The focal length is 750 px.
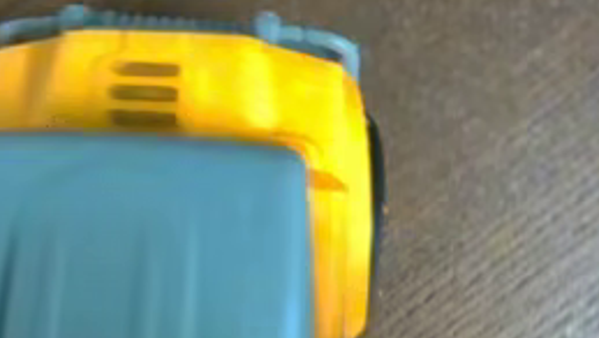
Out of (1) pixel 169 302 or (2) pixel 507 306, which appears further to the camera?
(2) pixel 507 306

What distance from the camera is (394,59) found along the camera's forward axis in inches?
5.46

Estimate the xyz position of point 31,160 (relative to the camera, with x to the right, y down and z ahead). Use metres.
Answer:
(-0.027, -0.001, 0.072)

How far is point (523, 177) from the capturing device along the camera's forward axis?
14.0 cm

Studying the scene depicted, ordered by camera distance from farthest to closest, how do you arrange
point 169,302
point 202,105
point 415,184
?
point 415,184, point 202,105, point 169,302

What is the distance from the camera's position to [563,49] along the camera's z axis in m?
0.140

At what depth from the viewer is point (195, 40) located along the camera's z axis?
9.5 cm

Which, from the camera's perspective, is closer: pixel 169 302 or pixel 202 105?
pixel 169 302

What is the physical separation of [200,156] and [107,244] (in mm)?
12

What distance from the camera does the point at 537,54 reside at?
0.140m

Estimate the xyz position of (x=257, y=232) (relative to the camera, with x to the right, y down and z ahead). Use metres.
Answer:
(-0.004, 0.006, 0.073)

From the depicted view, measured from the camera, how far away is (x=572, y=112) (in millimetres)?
140

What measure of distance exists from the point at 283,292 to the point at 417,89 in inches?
2.95

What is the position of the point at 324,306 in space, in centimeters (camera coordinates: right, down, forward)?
(0.3, 1.6, 8.9)

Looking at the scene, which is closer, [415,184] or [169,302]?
[169,302]

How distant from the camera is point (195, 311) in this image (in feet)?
0.231

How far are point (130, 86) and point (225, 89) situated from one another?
12mm

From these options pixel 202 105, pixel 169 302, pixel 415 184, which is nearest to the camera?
pixel 169 302

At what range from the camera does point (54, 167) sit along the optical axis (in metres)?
0.072

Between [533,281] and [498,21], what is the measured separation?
4.7 cm

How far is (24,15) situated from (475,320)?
10.0 cm

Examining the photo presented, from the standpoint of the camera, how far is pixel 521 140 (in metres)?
0.140

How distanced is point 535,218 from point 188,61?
0.076 meters
